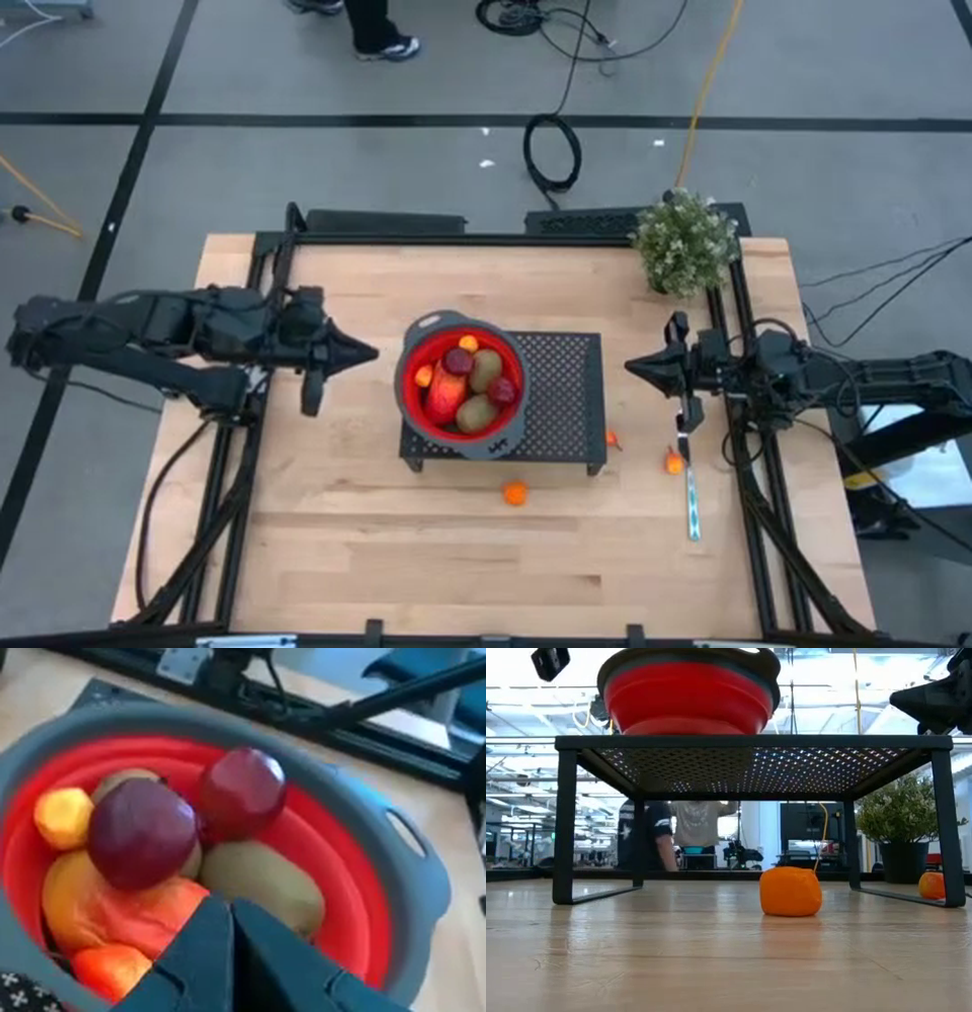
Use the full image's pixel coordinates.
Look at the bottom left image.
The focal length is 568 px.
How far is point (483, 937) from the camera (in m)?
0.563
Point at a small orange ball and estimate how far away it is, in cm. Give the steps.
Pixel: (61, 817)
Opposite edges: (63, 788), (63, 850)
Size in the image = 850 - 788 = 62 px
Real size ≈ 2.8 cm
Distance = focal length * real size / size in the image = 568 * 2.8 / 62 = 25.7 cm
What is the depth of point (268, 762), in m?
0.291
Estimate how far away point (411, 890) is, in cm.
25.7
